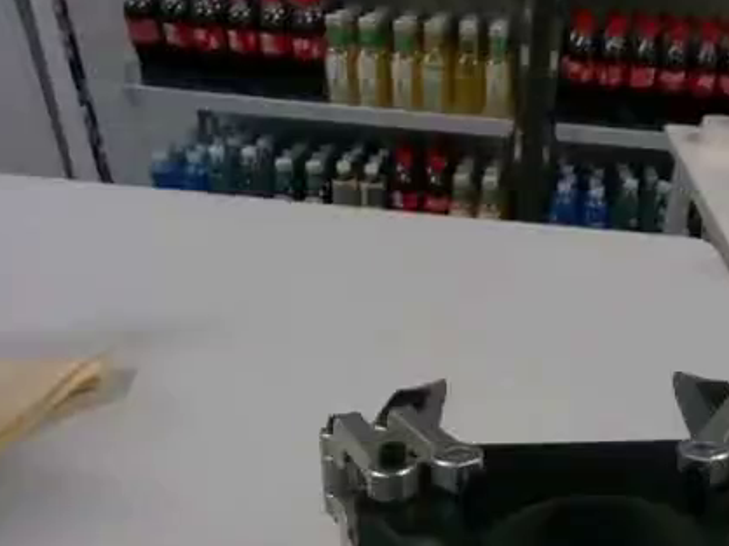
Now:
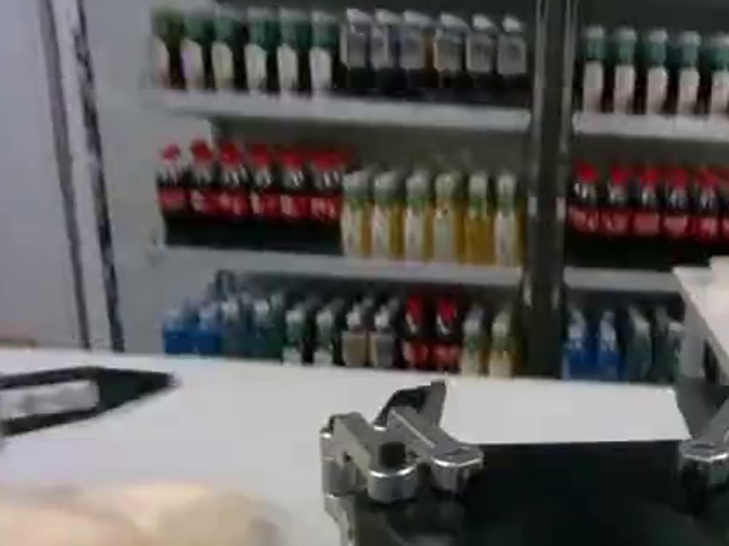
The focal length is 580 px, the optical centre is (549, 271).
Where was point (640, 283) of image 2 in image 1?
[632, 140]
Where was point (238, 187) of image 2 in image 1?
[212, 20]
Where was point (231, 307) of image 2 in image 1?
[217, 151]
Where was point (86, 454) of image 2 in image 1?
[97, 272]
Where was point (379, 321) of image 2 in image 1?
[369, 170]
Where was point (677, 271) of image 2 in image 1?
[669, 130]
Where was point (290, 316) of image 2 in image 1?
[278, 163]
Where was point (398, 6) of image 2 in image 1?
out of view
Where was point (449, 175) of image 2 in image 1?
[437, 17]
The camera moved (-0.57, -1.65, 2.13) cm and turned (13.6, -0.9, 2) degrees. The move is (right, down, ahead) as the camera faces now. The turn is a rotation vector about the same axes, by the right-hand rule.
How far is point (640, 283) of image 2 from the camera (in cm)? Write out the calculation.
Same point in image 1: (632, 140)
Lens distortion: small
Without the rotation = (632, 140) rotated by (-13.6, 0.9, -2) degrees = (637, 277)
Parallax in y = 277 − 283 = -6 px, too small to triangulate
Depth by eye ≈ 134.9 cm
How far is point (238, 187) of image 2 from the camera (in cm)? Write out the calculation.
Same point in image 1: (212, 20)
Lens distortion: small
Without the rotation = (212, 20) rotated by (-13.6, 0.9, -2) degrees = (240, 183)
Parallax in y = 183 − 187 = -4 px, too small to triangulate
Depth by eye ≈ 133.6 cm
